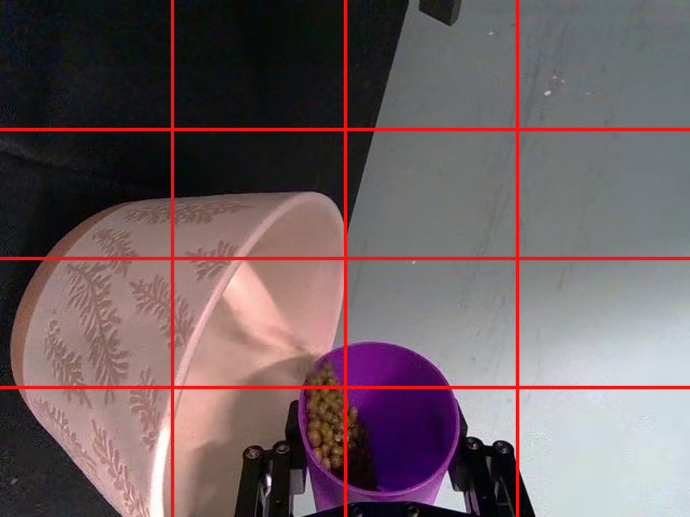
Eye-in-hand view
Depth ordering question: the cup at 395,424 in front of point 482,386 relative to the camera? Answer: Yes.
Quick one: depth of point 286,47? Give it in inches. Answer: 10.0
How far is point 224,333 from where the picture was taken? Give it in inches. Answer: 8.8
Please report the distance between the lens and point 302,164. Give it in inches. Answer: 12.5
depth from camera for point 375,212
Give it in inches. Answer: 29.8
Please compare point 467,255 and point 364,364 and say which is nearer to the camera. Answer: point 364,364
